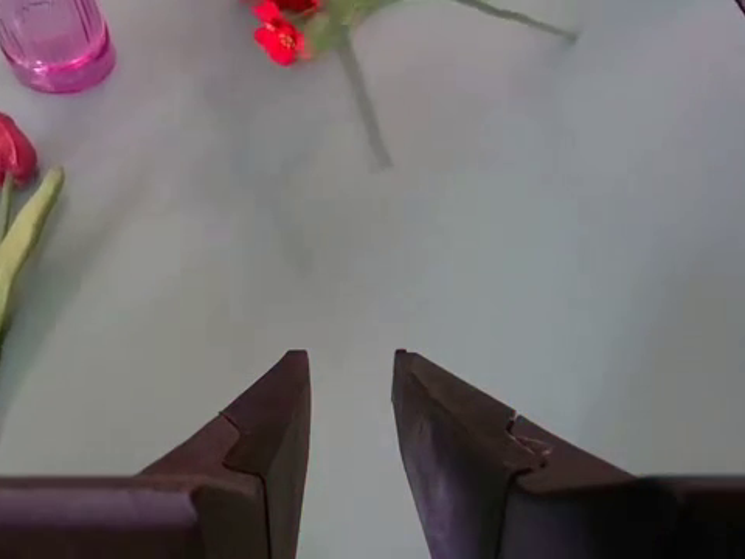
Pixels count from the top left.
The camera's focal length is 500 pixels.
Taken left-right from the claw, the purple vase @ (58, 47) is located 0.16 meters to the left.
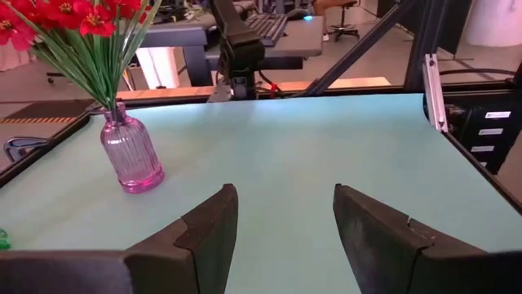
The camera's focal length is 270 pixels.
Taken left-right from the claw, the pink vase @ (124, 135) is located 0.20 meters to the left.
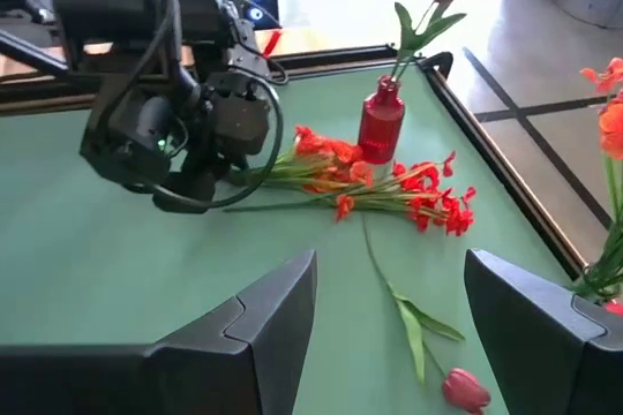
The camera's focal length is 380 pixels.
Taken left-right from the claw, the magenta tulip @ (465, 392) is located 0.09 meters to the right.
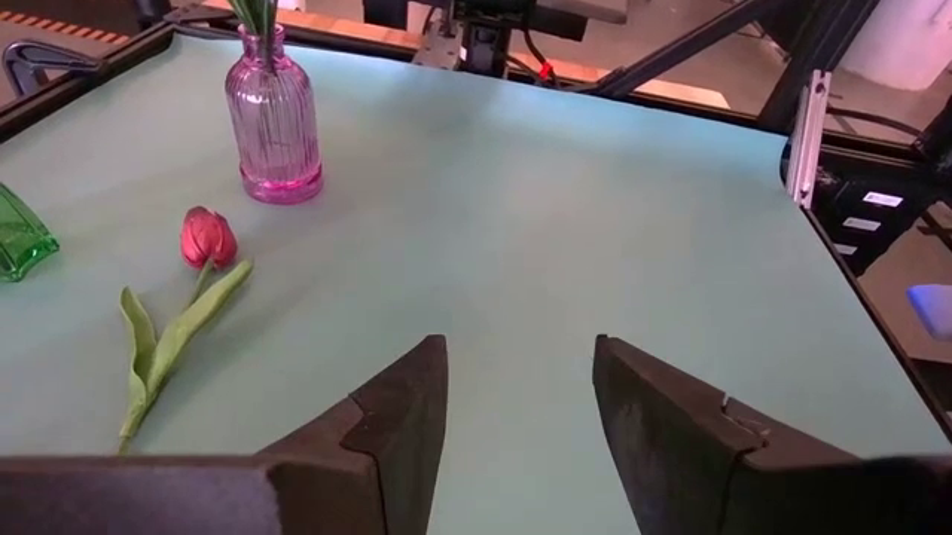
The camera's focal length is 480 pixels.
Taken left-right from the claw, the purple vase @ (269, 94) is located 0.16 meters to the left.
